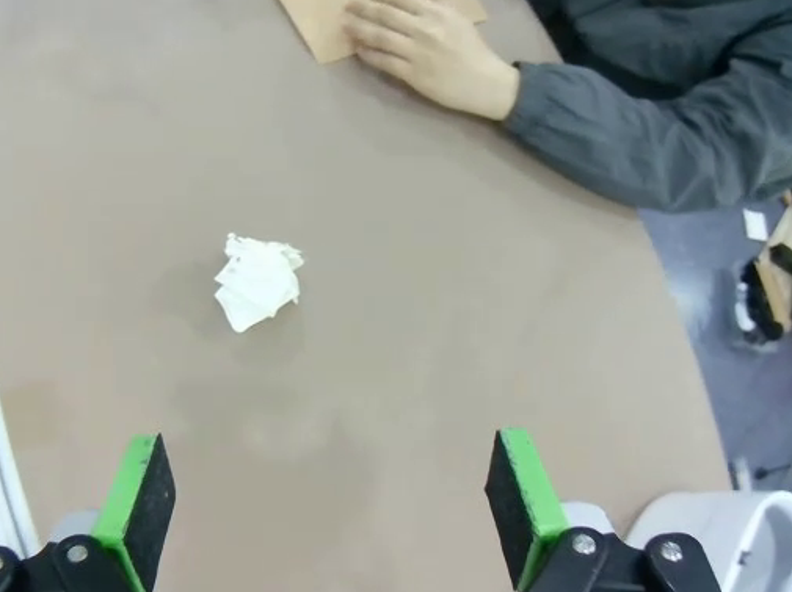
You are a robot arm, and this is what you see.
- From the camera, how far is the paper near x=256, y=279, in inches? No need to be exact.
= 15
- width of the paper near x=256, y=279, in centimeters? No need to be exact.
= 6
